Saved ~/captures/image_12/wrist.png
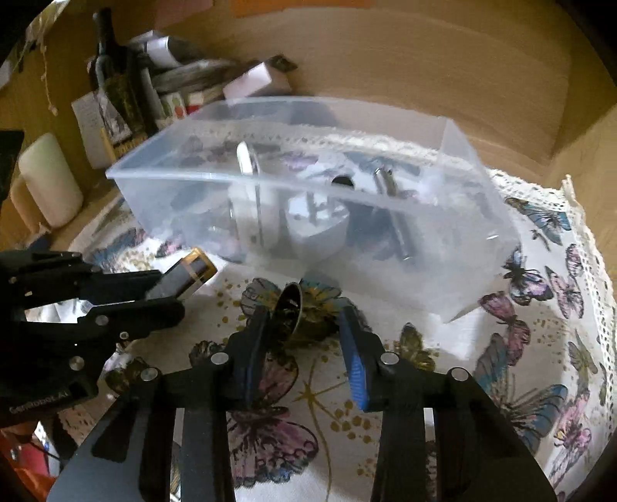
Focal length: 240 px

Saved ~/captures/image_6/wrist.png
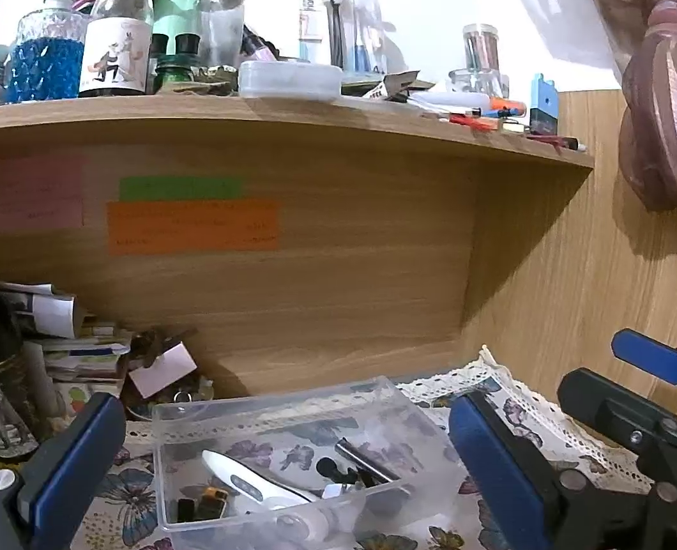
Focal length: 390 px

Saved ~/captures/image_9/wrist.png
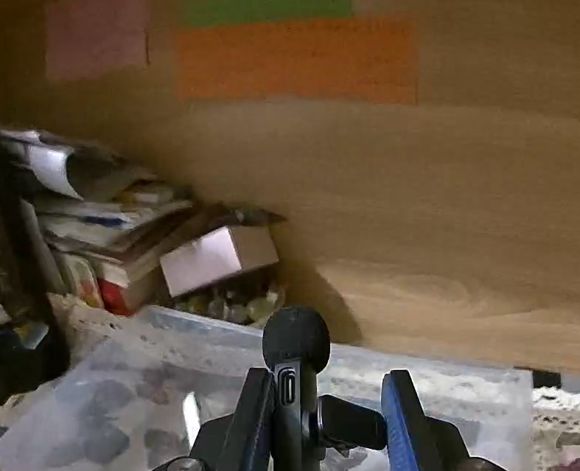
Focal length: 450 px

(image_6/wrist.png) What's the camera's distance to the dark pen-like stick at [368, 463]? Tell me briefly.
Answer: Its depth is about 37.6 cm.
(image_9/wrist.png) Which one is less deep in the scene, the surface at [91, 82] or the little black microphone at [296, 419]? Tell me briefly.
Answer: The little black microphone at [296, 419], it seems.
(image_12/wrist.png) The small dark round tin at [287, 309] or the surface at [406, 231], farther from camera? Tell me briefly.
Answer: It would be the small dark round tin at [287, 309].
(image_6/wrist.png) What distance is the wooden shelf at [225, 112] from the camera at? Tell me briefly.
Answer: About 22.3 cm.
